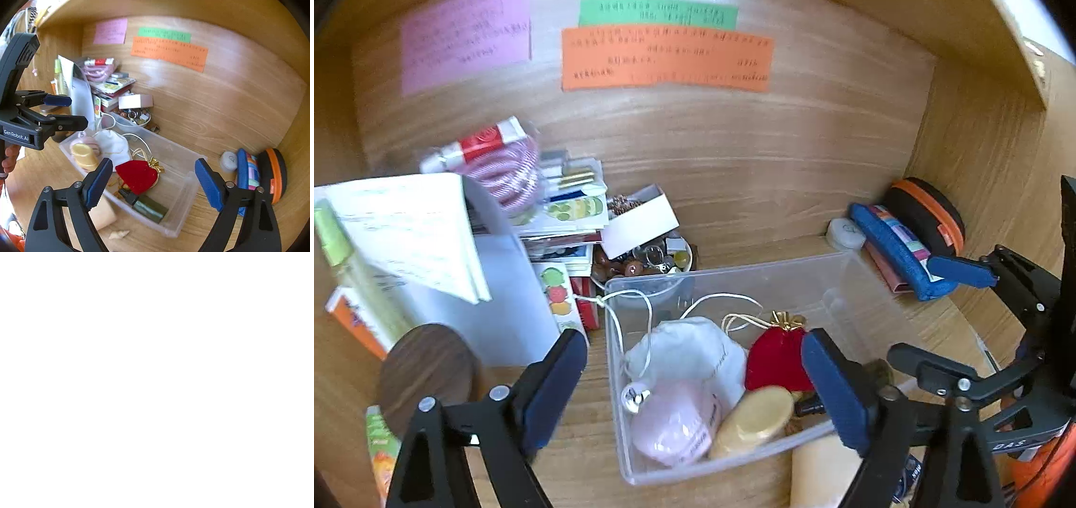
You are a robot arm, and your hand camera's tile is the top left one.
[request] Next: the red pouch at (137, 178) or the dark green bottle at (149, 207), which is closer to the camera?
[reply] The dark green bottle
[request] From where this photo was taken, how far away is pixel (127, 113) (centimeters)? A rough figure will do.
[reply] About 32 cm
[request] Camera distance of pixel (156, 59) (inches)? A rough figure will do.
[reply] About 11 in
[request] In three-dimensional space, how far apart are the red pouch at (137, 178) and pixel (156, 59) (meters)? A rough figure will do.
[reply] About 0.29 m
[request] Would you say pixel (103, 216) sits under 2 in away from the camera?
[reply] No
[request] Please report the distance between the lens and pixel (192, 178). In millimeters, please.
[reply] About 238 mm
